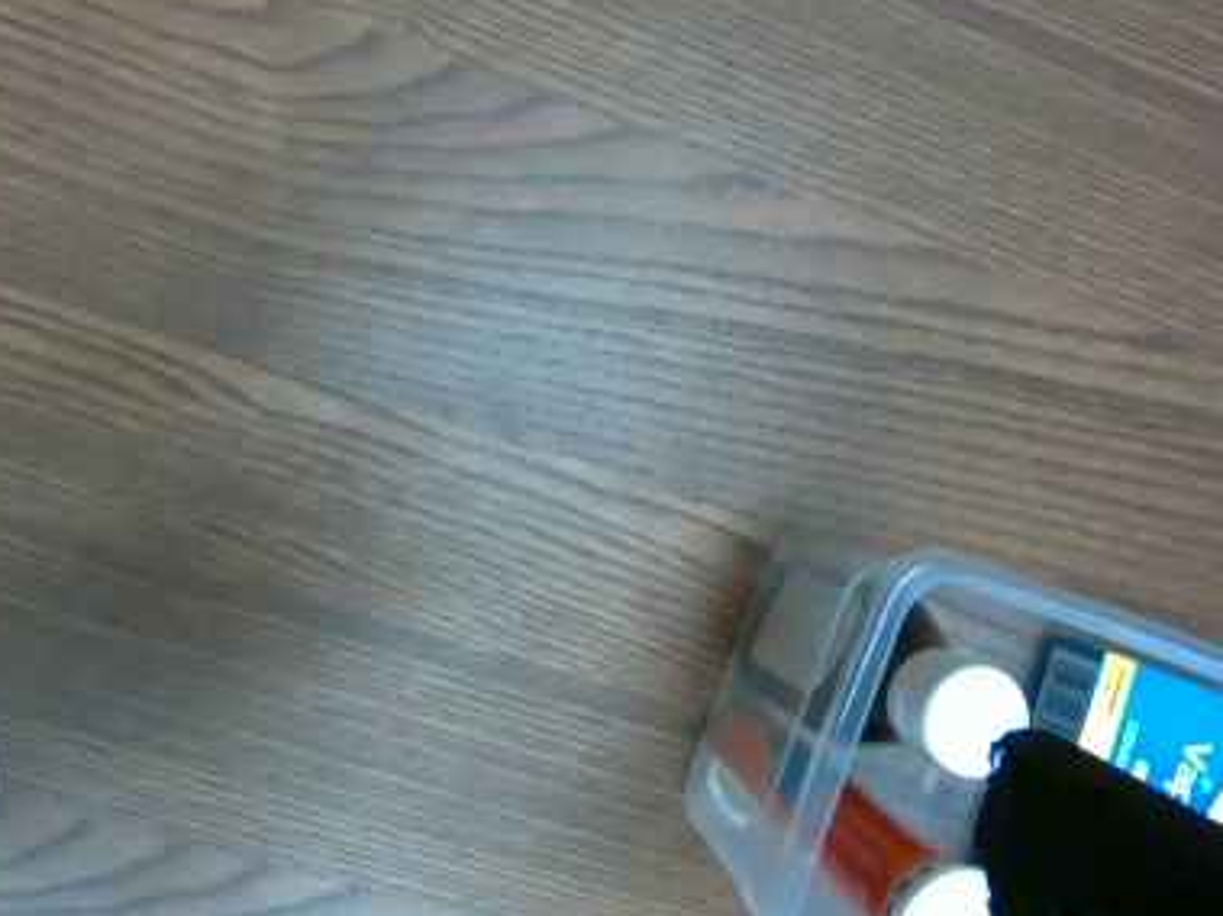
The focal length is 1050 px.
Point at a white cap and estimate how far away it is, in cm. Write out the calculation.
Location: (960, 701)
Edge pixels: (924, 749), (984, 666)
Size in the image = √((984 - 924)² + (749 - 666)²) = 102 px
Actual size ≈ 2.7 cm
Distance from the camera = focal length × actual size / size in the image = 1050 × 2.7 / 102 = 27.8 cm
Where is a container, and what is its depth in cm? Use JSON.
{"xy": [808, 704], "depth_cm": 32.0}
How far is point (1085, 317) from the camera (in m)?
0.401
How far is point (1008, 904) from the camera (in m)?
0.091
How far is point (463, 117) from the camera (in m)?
0.361
